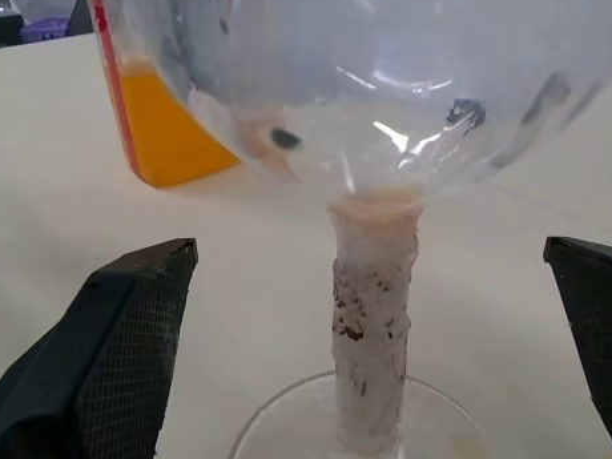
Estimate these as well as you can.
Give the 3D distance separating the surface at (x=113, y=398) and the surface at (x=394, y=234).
4.8 cm
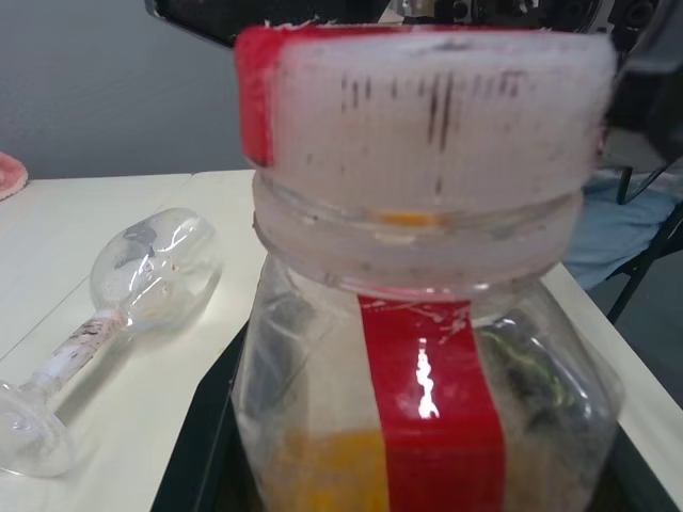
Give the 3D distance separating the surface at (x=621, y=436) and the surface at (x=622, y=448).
0.2 cm
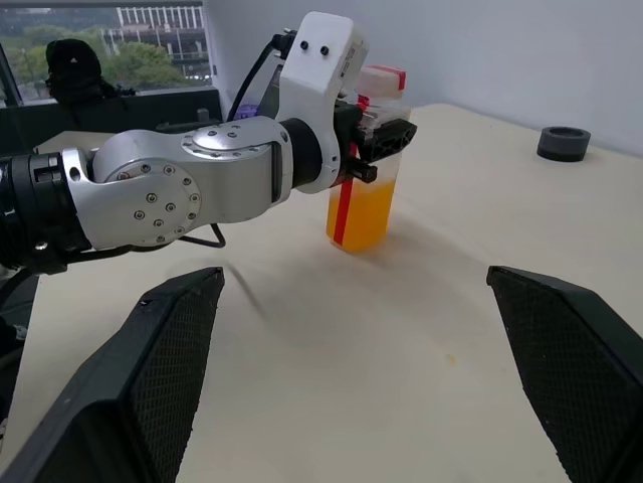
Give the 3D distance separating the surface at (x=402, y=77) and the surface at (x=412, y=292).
17.1 cm
